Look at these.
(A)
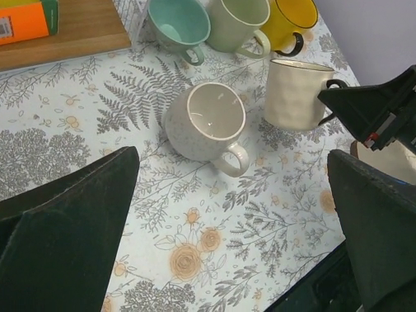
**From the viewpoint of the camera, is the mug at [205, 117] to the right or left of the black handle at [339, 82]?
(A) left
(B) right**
A

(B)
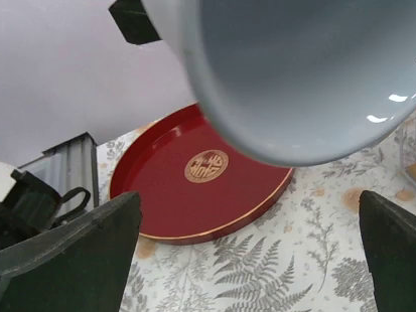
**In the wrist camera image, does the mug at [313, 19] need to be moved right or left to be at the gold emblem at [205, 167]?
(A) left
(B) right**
A

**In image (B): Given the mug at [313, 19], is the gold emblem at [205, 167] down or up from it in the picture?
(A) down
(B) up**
A

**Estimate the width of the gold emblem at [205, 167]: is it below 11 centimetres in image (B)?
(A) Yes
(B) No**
A

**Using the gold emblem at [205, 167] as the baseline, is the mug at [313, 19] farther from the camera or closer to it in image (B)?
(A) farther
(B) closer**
B

